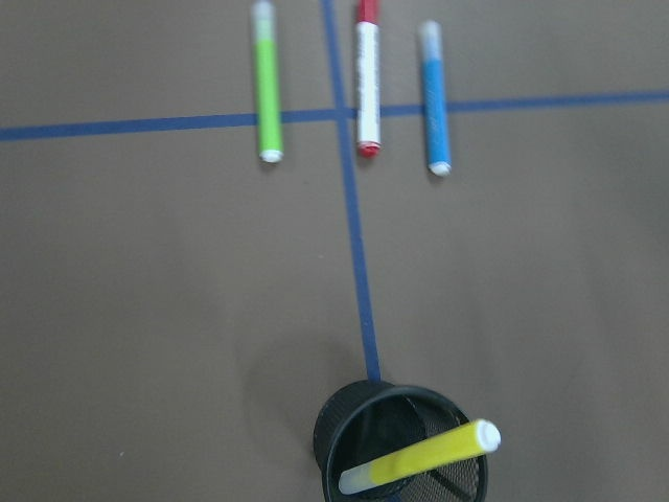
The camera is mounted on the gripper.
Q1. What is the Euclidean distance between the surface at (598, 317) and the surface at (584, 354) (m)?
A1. 0.033 m.

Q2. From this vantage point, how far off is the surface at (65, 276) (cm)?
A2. 34.5 cm.

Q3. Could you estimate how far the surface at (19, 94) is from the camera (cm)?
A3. 36.3 cm.

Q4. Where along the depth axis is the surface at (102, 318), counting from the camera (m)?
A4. 0.343 m.

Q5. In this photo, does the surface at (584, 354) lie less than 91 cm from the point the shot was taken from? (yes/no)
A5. Yes.

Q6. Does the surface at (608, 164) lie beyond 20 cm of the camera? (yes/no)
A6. Yes.

